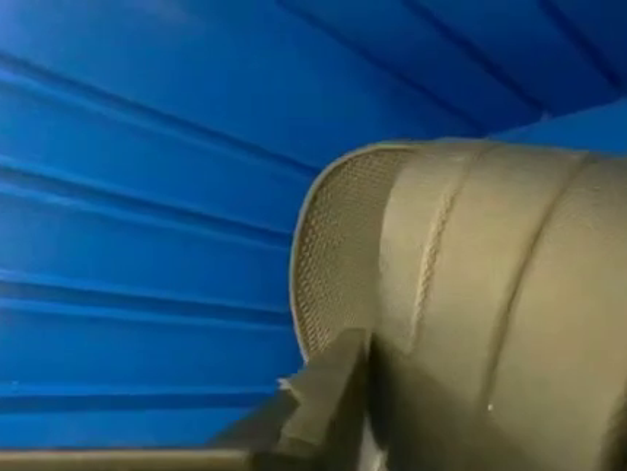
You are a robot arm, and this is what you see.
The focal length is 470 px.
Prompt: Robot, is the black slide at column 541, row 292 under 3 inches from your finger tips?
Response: yes

